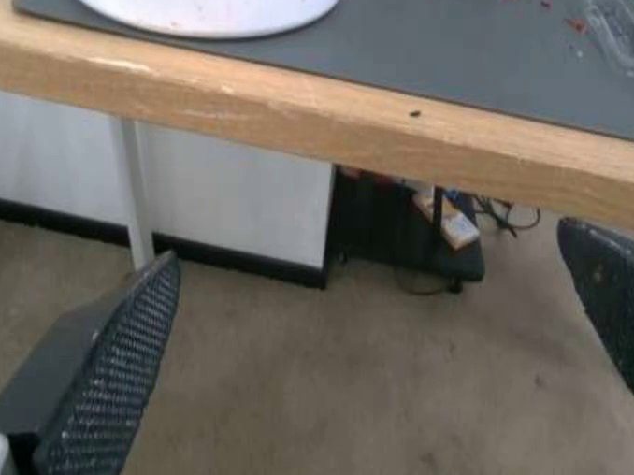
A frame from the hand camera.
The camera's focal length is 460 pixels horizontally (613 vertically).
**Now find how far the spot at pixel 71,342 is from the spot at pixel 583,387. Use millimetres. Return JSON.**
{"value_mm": 1251}

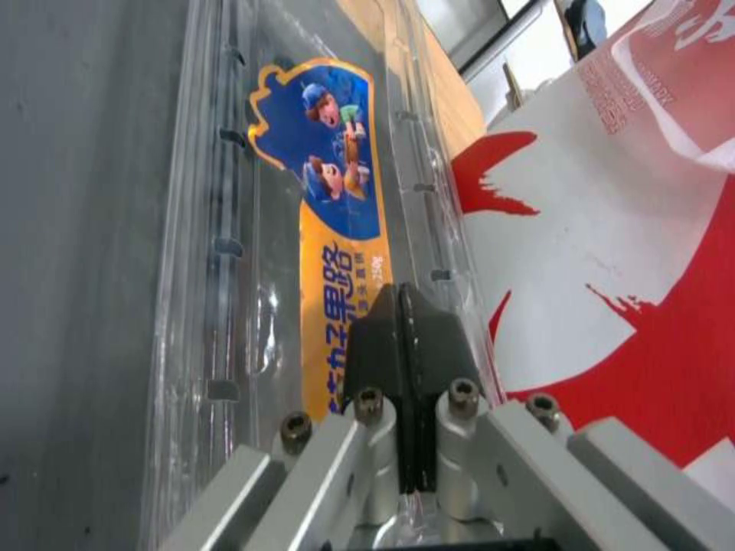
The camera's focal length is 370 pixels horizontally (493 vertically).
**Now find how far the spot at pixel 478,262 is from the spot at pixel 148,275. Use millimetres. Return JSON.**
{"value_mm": 219}

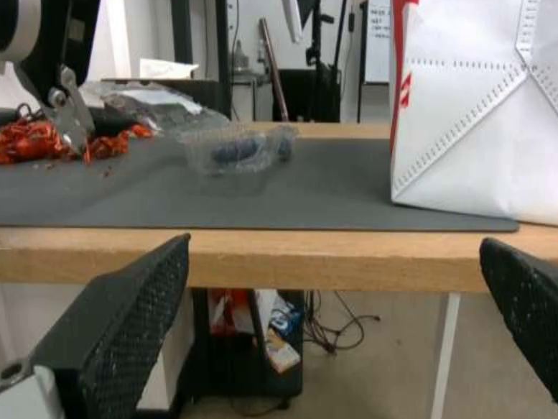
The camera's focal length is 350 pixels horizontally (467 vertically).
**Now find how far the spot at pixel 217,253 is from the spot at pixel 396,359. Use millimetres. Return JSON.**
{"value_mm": 1267}

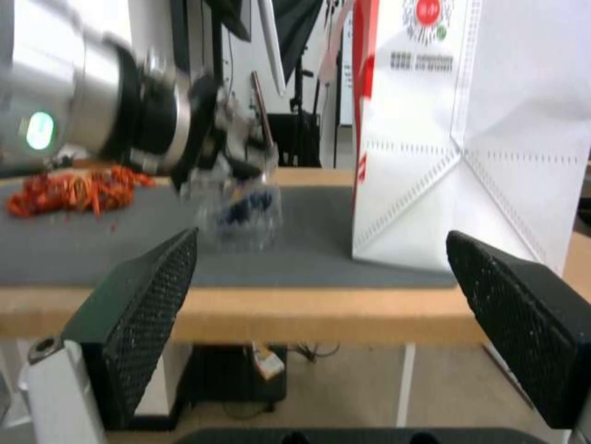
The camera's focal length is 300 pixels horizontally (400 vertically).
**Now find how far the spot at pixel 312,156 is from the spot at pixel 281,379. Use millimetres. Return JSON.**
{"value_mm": 1325}

